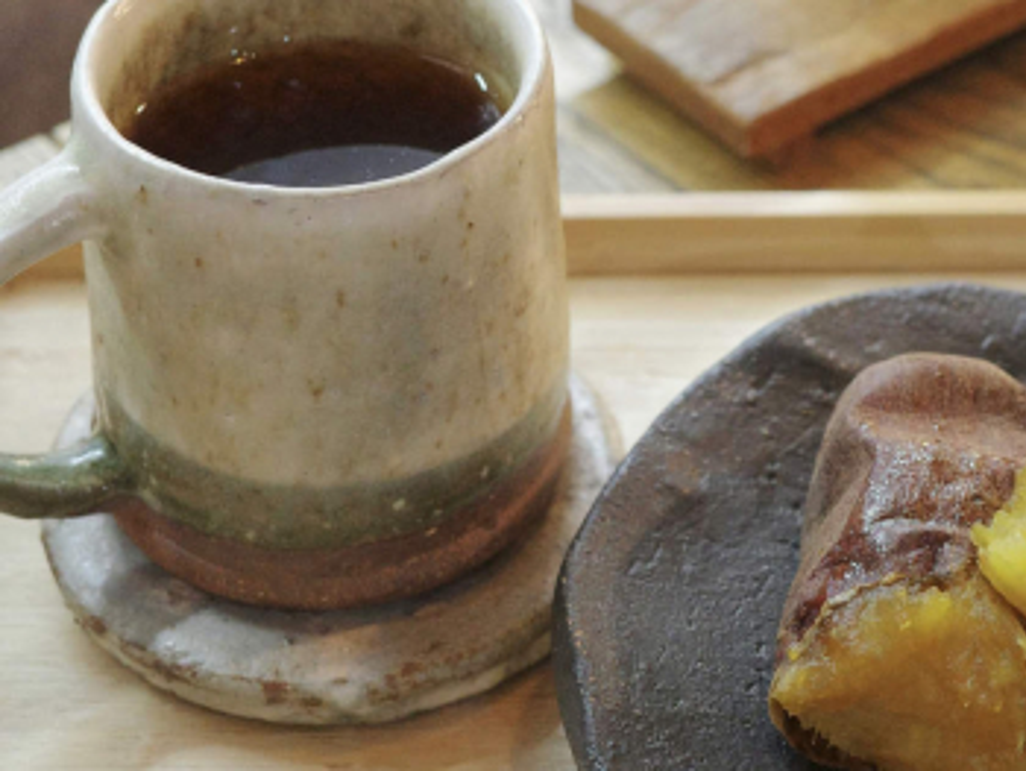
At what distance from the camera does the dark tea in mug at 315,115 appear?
0.414 metres

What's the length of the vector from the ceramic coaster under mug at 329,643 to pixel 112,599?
0.042 metres

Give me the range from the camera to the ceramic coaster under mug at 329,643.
0.412 metres

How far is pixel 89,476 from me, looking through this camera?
0.405 metres

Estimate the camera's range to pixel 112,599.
0.417 metres

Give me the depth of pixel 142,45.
0.399 metres

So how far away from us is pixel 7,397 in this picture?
0.471 metres

